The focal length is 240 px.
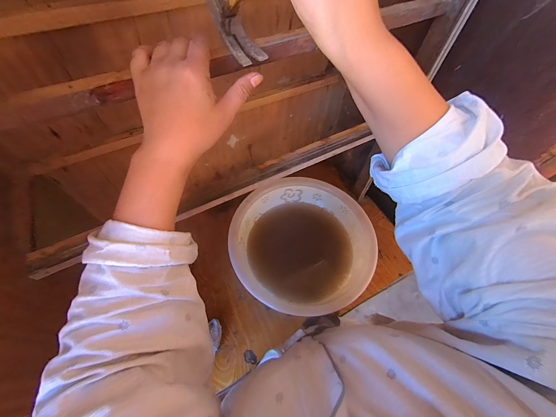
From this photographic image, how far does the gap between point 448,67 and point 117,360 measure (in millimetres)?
749

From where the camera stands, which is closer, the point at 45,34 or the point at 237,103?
the point at 237,103

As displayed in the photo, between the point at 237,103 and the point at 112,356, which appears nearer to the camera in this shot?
the point at 112,356

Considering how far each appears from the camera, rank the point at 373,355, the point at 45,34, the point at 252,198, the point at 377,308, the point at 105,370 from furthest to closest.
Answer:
the point at 377,308, the point at 252,198, the point at 45,34, the point at 373,355, the point at 105,370

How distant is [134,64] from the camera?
0.236m

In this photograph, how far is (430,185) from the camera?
22.7 cm

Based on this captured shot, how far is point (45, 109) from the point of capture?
0.750ft

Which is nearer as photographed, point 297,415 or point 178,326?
point 297,415

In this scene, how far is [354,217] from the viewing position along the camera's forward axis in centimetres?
68.2

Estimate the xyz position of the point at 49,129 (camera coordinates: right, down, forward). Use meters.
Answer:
(-0.424, -0.147, 0.443)

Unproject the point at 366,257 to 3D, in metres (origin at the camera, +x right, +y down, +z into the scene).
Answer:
(0.232, 0.128, 0.626)

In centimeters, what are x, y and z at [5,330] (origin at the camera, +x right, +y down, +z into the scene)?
(-32.6, 14.6, 28.6)

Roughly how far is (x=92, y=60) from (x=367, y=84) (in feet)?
1.502

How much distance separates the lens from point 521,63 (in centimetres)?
42.3

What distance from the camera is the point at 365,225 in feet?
2.143

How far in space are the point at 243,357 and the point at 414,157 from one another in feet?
1.958

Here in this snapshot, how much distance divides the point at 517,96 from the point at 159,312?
68.3cm

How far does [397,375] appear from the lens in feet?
0.667

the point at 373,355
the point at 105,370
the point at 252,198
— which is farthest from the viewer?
the point at 252,198

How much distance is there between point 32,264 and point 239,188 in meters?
0.335

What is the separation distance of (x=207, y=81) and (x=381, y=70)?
15.7 cm

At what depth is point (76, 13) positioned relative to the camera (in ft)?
1.117

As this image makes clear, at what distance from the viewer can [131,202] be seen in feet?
0.735
